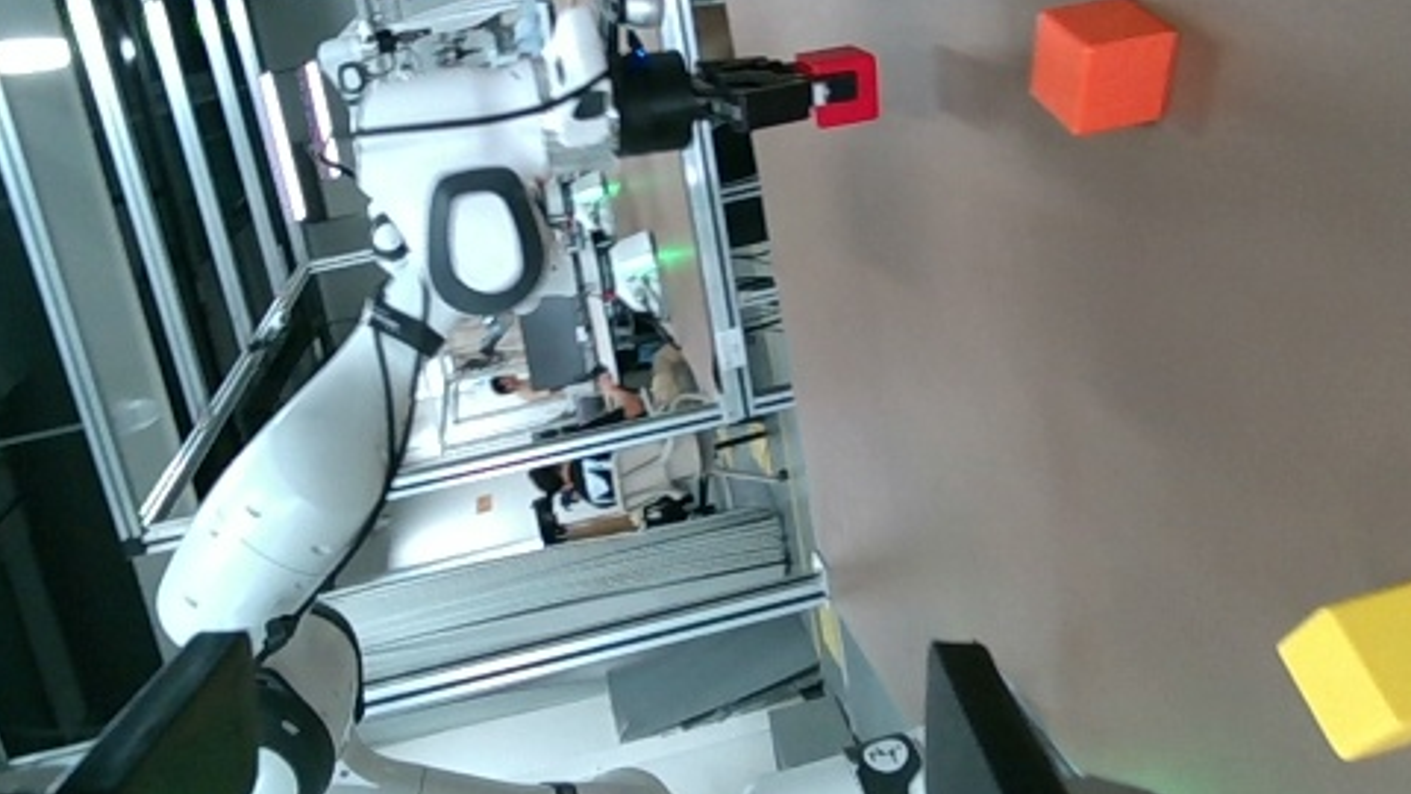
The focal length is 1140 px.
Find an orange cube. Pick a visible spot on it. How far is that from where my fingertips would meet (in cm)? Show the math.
Where the fingertips would meet: at (600, 663), depth ≈ 16.4 cm
Orange cube: at (1109, 51), depth ≈ 54.5 cm
Ahead = object depth − fingertip depth = 54.5 − 16.4 = 38.1 cm
Right of the fingertips ≈ 21.9 cm
Down from the fingertips ≈ -15.5 cm
Total distance = √(ahead² + right² + down²) = √(38.1² + 21.9² + (-15.5)²) = 46.6 cm
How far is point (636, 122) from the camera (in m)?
0.705
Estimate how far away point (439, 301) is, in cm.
71.7
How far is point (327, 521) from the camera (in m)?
0.679
